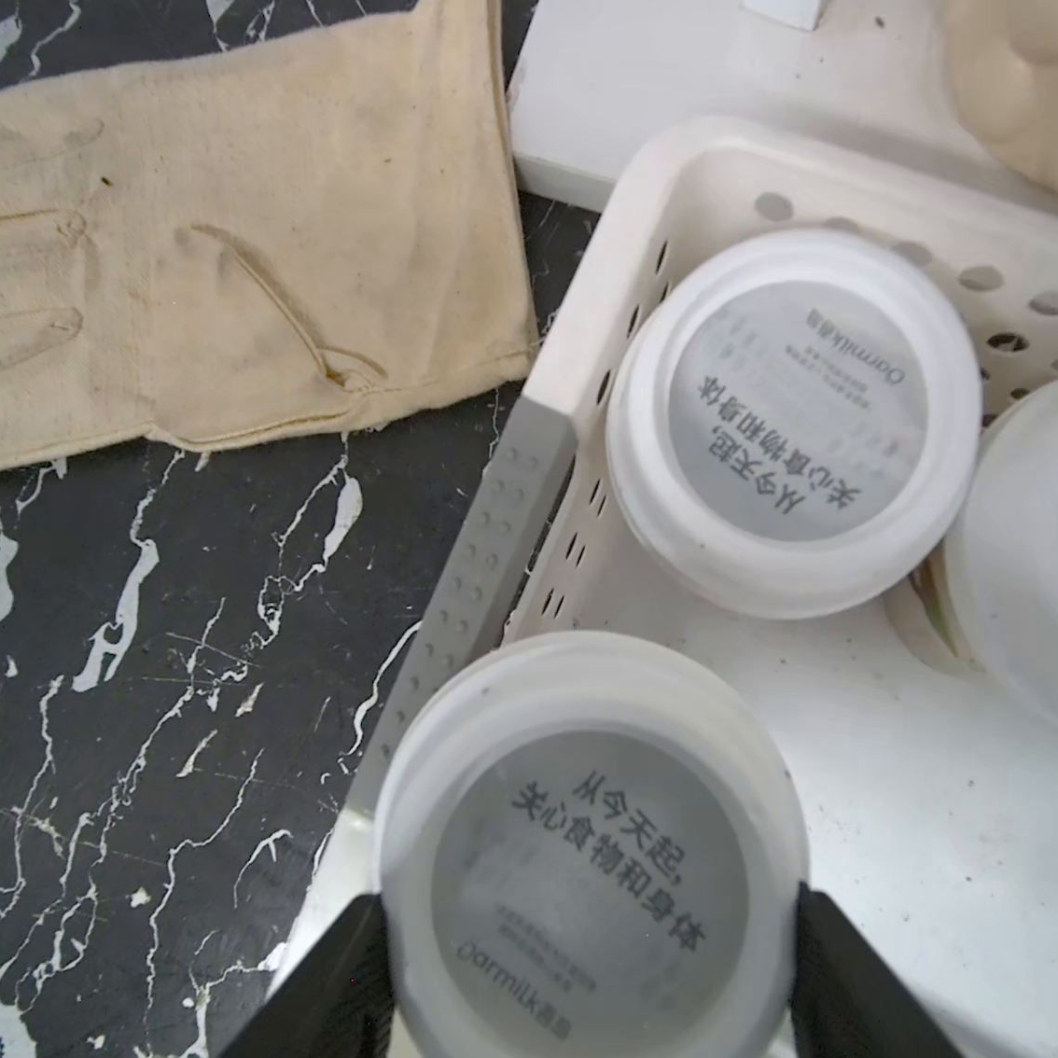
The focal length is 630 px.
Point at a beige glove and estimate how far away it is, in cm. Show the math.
Position in the image: (204, 254)
Edge pixels: (137, 64), (194, 449)
Apparent size = √((194 - 137)² + (449 - 64)²) = 389 px
True size ≈ 13.8 cm
Distance = focal length · true size / apparent size = 630 · 13.8 / 389 = 22.3 cm
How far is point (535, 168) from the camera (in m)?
0.21
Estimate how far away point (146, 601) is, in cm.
21.4
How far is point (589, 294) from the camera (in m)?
0.12
